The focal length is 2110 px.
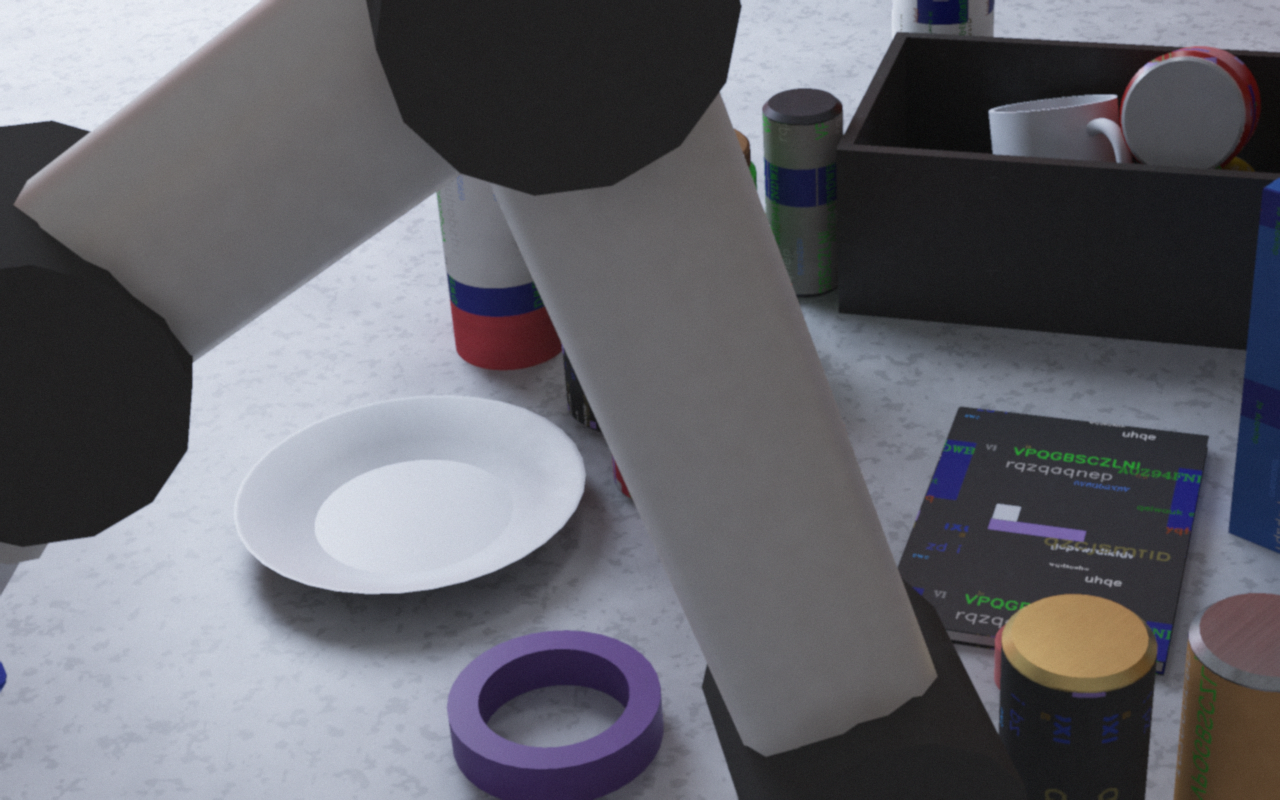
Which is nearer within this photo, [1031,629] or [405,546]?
[1031,629]

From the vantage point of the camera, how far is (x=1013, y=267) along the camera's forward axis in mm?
1354

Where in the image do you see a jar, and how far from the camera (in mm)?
[1190,109], 1324 mm

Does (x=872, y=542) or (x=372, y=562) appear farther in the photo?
(x=372, y=562)

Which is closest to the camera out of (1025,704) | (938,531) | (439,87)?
(439,87)

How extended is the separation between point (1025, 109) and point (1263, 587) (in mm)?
465

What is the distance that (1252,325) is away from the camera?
110.0cm

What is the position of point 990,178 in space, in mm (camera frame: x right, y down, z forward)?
(220, -139, 1326)

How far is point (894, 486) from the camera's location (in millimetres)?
1231

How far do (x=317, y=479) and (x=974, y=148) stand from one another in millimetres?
560

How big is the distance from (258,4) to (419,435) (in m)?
0.656

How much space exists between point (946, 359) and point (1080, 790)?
478 millimetres

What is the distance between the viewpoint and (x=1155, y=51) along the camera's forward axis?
4.758ft

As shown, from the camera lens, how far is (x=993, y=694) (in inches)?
42.03

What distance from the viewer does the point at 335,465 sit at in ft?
4.172

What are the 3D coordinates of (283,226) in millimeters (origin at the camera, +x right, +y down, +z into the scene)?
(-109, -53, 644)

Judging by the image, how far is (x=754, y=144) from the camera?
164.4cm

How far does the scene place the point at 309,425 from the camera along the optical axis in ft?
4.220
